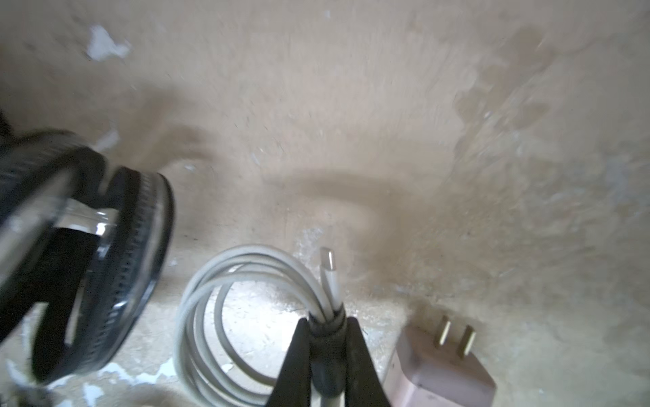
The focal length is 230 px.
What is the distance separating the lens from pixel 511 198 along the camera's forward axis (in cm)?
12.7

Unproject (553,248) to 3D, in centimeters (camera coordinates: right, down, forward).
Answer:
(12.6, 2.3, 12.5)

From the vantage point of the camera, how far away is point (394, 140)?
0.134m

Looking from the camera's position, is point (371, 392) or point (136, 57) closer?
point (371, 392)

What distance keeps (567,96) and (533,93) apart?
1.7 cm

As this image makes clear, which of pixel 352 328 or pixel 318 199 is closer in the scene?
pixel 352 328

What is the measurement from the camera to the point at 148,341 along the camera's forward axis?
0.154 metres

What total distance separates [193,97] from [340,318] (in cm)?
15.2

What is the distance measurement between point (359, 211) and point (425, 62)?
0.291 feet

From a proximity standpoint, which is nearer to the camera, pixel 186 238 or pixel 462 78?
pixel 462 78

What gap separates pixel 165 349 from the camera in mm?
153

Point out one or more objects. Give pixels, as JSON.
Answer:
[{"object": "coiled white cable", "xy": [253, 259]}]

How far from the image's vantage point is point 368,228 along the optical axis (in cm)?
13.6

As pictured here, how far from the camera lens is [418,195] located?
0.435 feet

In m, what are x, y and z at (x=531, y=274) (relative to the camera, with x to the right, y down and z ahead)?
(0.116, 0.037, 0.126)

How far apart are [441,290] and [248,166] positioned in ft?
0.443

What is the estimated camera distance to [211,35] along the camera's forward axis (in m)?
0.146

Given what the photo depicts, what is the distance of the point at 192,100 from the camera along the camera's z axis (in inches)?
5.82
